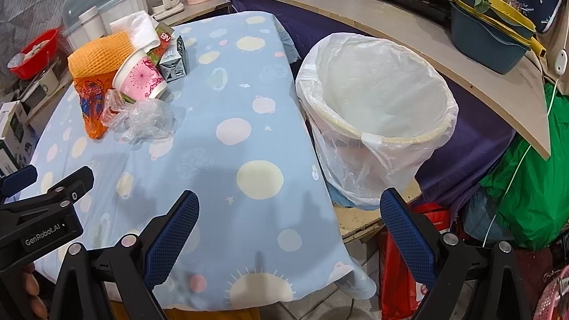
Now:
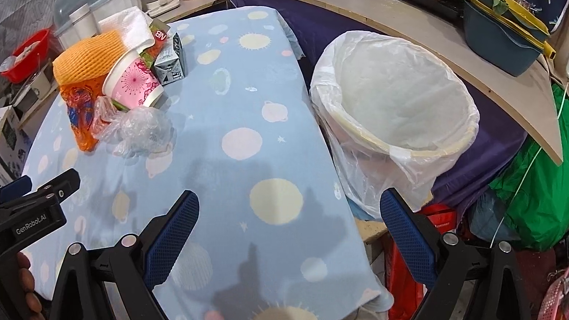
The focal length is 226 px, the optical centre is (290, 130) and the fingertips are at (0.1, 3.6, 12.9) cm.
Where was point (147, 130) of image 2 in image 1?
[152, 118]
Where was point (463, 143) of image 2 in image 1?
[437, 132]
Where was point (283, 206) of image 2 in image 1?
[265, 184]
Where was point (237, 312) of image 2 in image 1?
[218, 276]
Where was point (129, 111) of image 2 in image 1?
[136, 102]
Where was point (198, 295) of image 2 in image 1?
[185, 260]
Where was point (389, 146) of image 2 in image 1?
[361, 132]
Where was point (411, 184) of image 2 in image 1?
[385, 169]
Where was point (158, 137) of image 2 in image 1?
[161, 125]
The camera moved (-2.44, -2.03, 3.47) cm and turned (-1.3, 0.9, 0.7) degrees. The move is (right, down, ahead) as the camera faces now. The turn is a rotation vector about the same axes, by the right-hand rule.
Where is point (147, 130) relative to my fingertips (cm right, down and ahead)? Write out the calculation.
In image 1: (152, 118)
Lens distortion: too large to triangulate
Estimated depth: about 23.2 cm
Right of the camera: about -17.1 cm
Down from the camera: about 0.0 cm
From the fingertips = (right, down, depth) - fingertips = (-17.1, 0.0, 23.2) - (0.1, 3.6, 12.9) = (-17.2, -3.6, 10.3) cm
Between the fingers? no
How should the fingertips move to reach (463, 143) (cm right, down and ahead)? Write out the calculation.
In image 1: (437, 132)
Lens distortion: too large to triangulate
Estimated depth: about 21.3 cm
Right of the camera: about 20.9 cm
Down from the camera: about 1.6 cm
From the fingertips = (right, down, depth) - fingertips = (20.9, 1.6, 21.3) - (0.1, 3.6, 12.9) = (20.8, -2.0, 8.4) cm
Between the fingers? no
